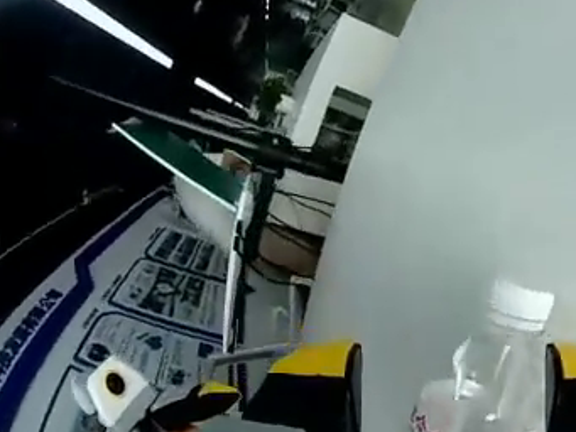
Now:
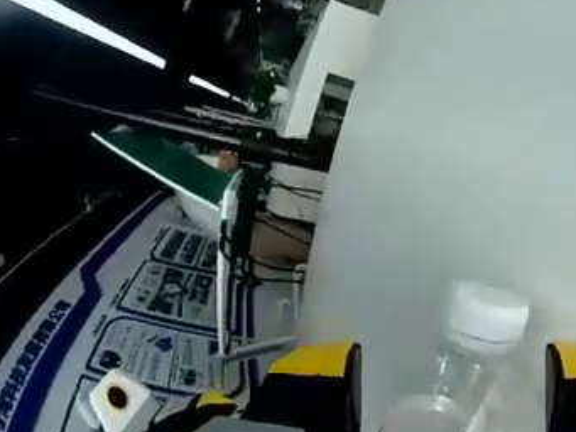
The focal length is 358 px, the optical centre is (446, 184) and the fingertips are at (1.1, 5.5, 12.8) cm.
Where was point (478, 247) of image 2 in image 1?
[489, 261]
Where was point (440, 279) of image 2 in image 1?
[450, 291]
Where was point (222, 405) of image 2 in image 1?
[224, 395]
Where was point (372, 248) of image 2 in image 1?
[389, 257]
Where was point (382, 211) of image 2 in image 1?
[401, 223]
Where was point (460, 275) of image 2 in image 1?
[471, 286]
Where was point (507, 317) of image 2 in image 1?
[538, 299]
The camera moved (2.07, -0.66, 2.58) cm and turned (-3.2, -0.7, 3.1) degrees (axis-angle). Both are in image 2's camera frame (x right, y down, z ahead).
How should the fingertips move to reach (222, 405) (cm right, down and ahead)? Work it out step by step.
Match in image 1: (224, 395)
Lens distortion: too large to triangulate
Estimated depth ≈ 20.8 cm
Right of the camera ≈ -18.6 cm
Down from the camera ≈ 18.3 cm
From the fingertips = (right, down, depth) − fingertips = (-18.6, 18.3, 20.8) − (1.1, 5.5, 12.8) = (-19.7, 12.8, 8.0) cm
Between the fingers? no
